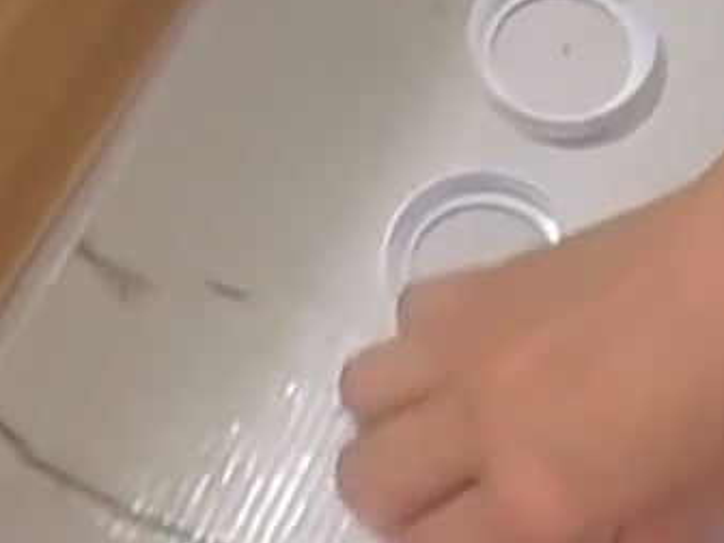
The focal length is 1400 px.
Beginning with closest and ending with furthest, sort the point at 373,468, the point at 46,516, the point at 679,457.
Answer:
the point at 679,457 → the point at 373,468 → the point at 46,516

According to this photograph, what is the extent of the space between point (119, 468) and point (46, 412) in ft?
0.081

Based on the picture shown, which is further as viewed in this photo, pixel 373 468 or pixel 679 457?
pixel 373 468

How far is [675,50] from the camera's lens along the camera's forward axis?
1.335ft

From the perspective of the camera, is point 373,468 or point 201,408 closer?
point 373,468

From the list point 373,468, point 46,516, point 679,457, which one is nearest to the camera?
point 679,457

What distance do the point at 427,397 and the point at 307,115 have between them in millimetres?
110

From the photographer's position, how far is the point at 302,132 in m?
0.402

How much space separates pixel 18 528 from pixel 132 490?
2.9 centimetres

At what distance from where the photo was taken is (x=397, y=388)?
0.331 meters

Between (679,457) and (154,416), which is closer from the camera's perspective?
(679,457)

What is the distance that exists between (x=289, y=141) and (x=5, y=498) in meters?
0.119

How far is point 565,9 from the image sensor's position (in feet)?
1.336

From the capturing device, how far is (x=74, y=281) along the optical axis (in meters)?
0.396

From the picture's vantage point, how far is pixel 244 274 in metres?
0.397

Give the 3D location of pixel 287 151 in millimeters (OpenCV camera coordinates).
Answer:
(-21, -34, 400)

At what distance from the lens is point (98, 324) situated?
0.395 metres

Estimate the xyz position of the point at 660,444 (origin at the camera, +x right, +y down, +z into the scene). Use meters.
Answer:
(0.061, 0.036, 0.285)

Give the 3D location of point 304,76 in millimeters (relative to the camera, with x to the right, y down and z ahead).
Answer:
(-16, -55, 399)

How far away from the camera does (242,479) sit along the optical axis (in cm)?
38.1

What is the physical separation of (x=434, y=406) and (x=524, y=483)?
0.039 meters

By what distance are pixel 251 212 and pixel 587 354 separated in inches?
5.40

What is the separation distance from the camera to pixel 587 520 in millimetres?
292
